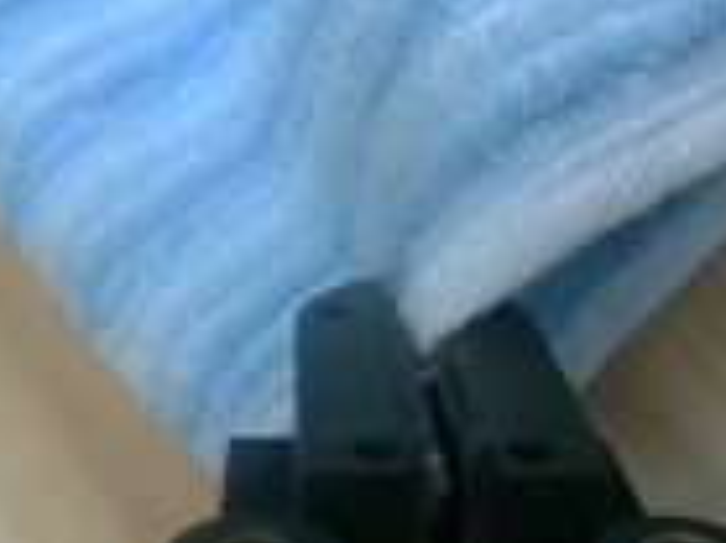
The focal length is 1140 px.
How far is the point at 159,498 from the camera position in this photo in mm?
145

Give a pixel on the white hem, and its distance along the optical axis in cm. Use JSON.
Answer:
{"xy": [608, 185], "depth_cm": 11.0}

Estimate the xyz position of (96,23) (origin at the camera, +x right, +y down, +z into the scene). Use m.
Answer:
(-0.038, -0.035, 0.161)

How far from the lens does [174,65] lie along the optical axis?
0.16 metres

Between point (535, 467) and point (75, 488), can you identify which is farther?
point (75, 488)

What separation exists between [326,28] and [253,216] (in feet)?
0.08

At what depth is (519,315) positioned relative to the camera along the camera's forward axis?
0.11 meters

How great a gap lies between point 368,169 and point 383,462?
56mm

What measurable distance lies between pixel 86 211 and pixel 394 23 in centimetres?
4.6

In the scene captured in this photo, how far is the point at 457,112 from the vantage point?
0.12 m

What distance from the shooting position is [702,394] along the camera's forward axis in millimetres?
152

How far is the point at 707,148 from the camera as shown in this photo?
0.11 m

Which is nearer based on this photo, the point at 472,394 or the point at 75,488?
the point at 472,394

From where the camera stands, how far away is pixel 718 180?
133 millimetres

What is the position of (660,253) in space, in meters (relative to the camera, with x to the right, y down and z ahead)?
(0.034, -0.002, 0.135)

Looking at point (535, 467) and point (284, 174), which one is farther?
point (284, 174)

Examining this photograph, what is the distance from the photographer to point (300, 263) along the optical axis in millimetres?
138
